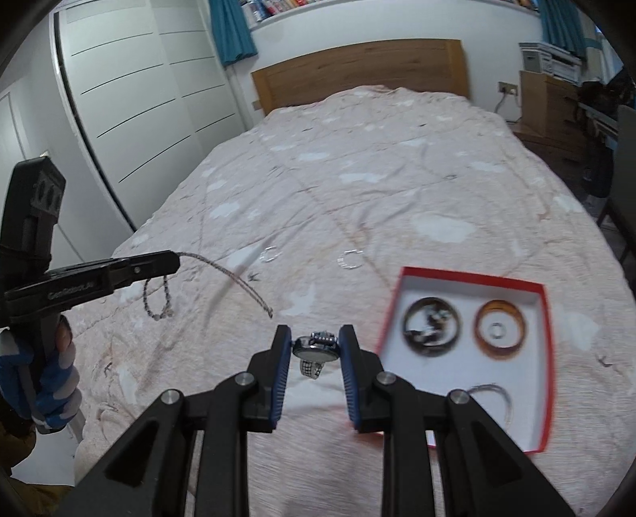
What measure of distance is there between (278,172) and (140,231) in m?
0.575

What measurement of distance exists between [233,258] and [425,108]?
111.1 cm

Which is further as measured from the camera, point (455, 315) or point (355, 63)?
point (355, 63)

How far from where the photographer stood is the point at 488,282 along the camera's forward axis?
254mm

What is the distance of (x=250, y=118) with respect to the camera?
6.188 ft

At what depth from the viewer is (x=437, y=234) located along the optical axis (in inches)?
14.64

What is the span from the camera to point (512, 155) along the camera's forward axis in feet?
1.694

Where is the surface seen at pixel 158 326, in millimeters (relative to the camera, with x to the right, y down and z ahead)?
(-298, 124, 378)

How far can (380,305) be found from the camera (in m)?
0.310

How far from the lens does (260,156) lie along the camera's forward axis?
3.085 ft

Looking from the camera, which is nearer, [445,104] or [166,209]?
[166,209]

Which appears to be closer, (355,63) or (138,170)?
(138,170)

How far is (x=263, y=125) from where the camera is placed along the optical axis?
1.374 m

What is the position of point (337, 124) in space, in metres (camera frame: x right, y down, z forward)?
(0.093, -0.634, 1.040)

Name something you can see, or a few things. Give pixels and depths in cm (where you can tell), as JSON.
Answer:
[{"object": "amber bangle", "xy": [498, 330]}, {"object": "wristwatch", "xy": [317, 348], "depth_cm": 10.7}, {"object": "red box", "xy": [471, 277], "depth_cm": 26.4}, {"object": "dark bangle", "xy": [430, 326]}, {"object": "thin silver chain", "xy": [495, 398]}]

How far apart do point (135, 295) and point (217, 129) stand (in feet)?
5.289

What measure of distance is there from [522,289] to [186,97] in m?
1.931

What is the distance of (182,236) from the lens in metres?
0.596
